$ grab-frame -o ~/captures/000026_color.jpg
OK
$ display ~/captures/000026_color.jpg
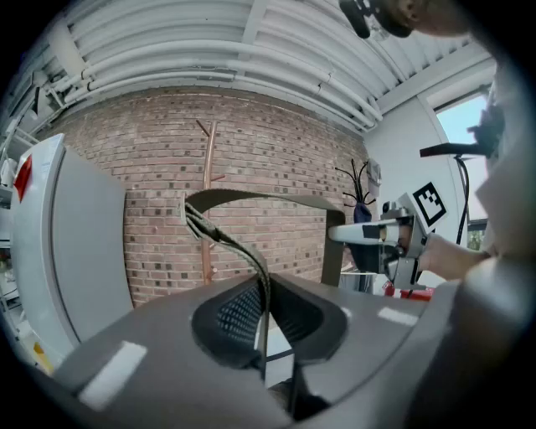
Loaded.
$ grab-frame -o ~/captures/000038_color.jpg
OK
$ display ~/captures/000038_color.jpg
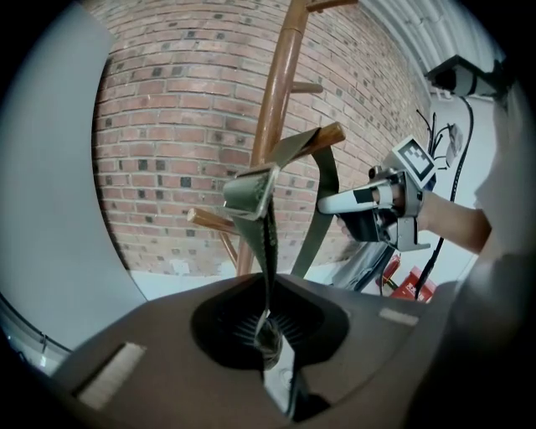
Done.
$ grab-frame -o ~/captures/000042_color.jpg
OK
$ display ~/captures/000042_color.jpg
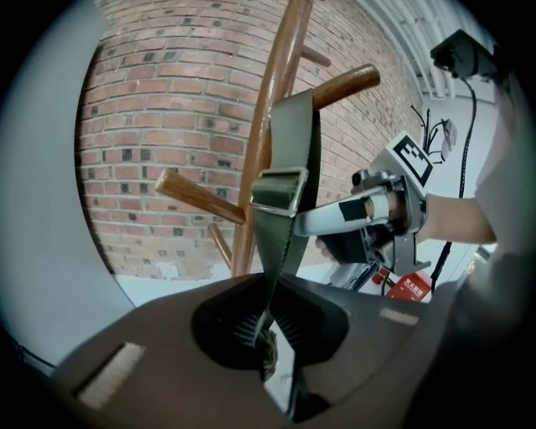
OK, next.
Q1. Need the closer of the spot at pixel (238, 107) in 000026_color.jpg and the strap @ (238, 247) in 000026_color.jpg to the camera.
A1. strap @ (238, 247) in 000026_color.jpg

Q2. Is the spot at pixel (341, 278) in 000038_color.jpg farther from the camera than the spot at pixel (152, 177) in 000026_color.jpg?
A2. Yes

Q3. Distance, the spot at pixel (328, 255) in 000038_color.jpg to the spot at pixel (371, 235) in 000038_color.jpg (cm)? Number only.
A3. 87.3

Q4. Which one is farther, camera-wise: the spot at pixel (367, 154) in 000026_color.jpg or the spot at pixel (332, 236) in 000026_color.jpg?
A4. spot at pixel (367, 154) in 000026_color.jpg

